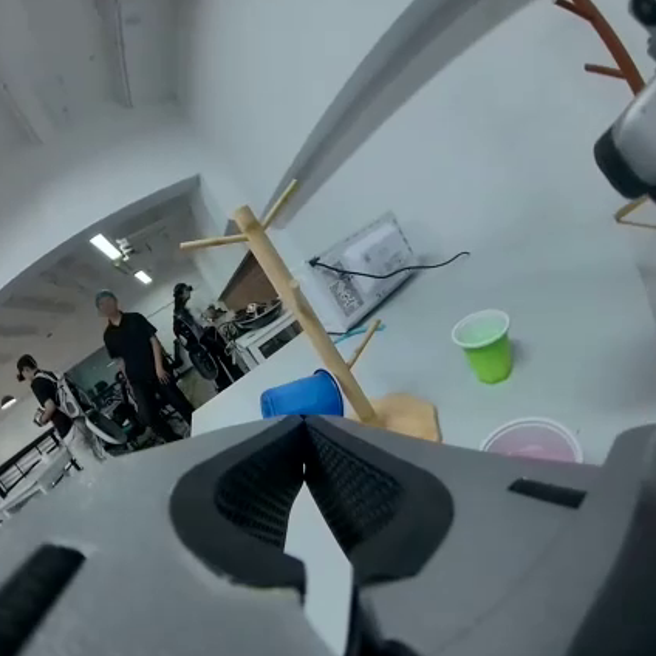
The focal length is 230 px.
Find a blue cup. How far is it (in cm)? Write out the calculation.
Pixel: (316, 395)
Opposite edges: (261, 395), (339, 391)
Span in the image = sqrt((339 - 261)^2 + (395 - 391)^2) = 78 px
Physical span: about 8.3 cm
Distance = focal length * physical span / span in the image = 230 * 8.3 / 78 = 24.5 cm
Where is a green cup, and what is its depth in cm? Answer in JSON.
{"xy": [480, 334], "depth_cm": 26.7}
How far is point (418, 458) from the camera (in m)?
0.07
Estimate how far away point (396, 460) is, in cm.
6.5
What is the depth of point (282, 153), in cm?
115.2
